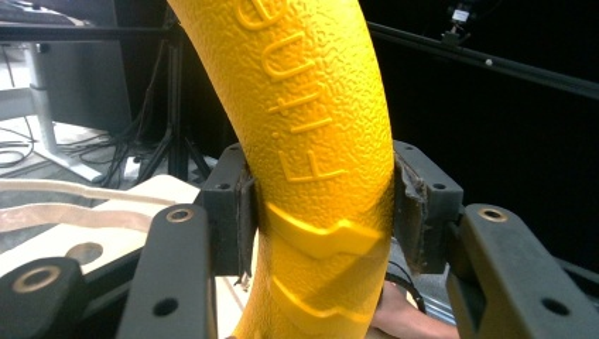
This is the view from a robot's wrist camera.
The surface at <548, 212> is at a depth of 1121 mm.
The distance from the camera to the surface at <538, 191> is 1101 mm.
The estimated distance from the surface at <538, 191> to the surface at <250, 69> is 1354 mm.
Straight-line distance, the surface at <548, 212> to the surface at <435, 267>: 1367 mm.
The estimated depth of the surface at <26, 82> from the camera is 1642 mm.
